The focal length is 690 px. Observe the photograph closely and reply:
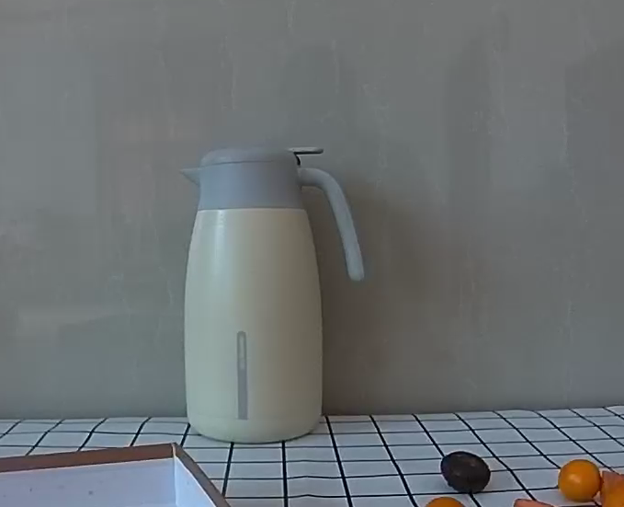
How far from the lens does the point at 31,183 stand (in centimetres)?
71.6

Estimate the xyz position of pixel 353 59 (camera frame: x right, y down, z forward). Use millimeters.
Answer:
(47, -215, 738)

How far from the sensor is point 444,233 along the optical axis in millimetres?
743

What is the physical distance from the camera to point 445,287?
0.742 m

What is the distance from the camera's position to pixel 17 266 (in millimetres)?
713

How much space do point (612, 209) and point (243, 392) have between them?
0.478 meters

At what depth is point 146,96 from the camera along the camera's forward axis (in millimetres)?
724

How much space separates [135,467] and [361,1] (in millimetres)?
551

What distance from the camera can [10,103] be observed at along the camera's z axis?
0.715 meters

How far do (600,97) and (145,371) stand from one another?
0.612 metres

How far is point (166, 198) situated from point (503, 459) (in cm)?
42.9

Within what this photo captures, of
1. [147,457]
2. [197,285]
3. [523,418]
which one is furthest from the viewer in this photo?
[523,418]

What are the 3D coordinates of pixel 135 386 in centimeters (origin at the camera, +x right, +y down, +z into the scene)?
(-19.2, 14.1, 71.9)

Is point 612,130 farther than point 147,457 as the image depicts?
Yes

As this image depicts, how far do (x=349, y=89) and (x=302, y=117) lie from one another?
0.197ft

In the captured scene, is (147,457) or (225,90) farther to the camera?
(225,90)

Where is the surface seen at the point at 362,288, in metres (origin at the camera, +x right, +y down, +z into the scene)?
(0.054, 0.037, 0.736)

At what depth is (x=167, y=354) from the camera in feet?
2.370

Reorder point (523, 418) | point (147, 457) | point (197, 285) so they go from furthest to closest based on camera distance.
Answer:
point (523, 418), point (197, 285), point (147, 457)

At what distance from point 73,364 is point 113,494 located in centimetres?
30.2

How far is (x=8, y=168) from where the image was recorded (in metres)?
0.714

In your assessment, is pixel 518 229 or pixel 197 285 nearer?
pixel 197 285

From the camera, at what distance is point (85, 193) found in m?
0.719
